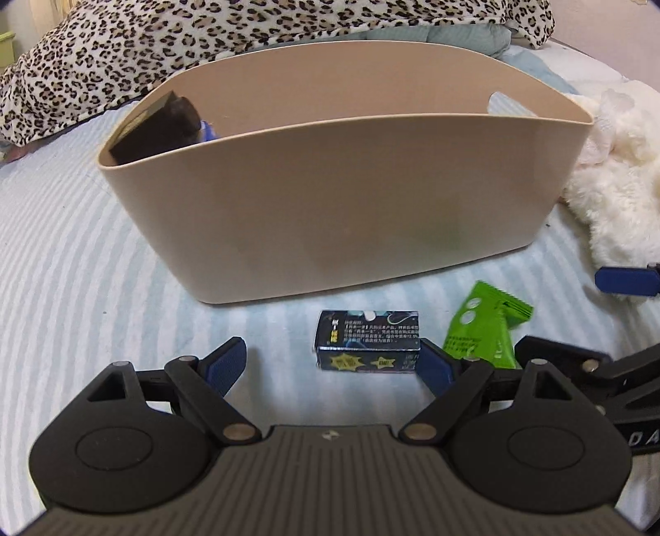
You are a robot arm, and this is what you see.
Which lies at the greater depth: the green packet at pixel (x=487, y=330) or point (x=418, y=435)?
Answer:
The green packet at pixel (x=487, y=330).
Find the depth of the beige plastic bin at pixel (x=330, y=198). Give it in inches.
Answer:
5.0 in.
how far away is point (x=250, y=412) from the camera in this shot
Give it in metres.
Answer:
0.146 m.
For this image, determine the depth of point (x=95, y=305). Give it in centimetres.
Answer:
18.3 cm.
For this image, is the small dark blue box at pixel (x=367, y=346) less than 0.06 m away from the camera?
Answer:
Nope.
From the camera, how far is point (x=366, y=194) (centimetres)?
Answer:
12.8 cm.
